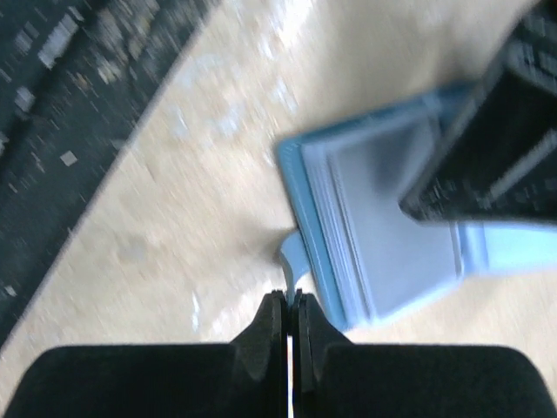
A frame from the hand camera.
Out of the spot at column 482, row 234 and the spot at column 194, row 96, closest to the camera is the spot at column 194, row 96.
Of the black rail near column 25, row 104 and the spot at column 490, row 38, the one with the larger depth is the spot at column 490, row 38.
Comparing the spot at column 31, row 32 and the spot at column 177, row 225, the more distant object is the spot at column 177, row 225.
